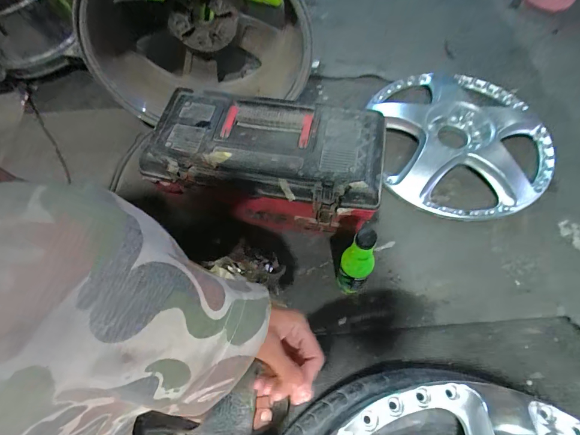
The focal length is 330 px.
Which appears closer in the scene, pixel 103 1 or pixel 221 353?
pixel 221 353

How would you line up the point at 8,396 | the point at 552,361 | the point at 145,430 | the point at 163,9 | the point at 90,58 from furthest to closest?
the point at 163,9, the point at 90,58, the point at 552,361, the point at 145,430, the point at 8,396

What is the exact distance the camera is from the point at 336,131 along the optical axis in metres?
0.572

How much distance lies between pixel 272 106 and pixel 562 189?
65.7 centimetres

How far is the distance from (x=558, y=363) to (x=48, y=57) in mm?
1383

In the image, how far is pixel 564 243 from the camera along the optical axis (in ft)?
2.226

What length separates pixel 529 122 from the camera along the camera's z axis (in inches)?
30.93

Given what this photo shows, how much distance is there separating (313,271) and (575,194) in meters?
0.602

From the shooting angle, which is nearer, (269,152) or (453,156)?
(269,152)

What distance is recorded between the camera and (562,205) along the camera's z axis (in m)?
0.715

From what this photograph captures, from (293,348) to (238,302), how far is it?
0.729 feet

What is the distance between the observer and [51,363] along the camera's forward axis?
119mm

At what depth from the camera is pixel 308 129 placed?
0.590 metres

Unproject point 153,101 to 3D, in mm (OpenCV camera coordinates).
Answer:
(-333, -283, 813)

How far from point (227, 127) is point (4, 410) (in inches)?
20.54

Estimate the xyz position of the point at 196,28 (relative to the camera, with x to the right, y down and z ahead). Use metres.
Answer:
(-0.216, -0.439, 0.774)

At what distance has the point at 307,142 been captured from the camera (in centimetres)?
56.8

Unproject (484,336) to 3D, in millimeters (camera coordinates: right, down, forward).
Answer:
(351, 215, 601)

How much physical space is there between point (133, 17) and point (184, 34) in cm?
12.8

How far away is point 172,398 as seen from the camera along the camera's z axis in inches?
6.14

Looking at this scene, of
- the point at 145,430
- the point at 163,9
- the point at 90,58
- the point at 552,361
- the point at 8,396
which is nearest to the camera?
the point at 8,396

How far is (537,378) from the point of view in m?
0.569
